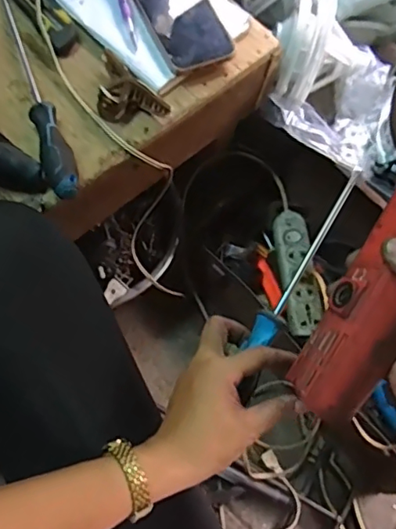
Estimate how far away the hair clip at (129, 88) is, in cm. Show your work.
Edges: (104, 53), (170, 111)
True size ~ 9.7 cm
Size in the image = sqrt((170 - 104)**2 + (111 - 53)**2) = 88 px
Focal length ~ 540 px
Depth = focal length * true size / size in the image = 540 * 9.7 / 88 = 59.5 cm
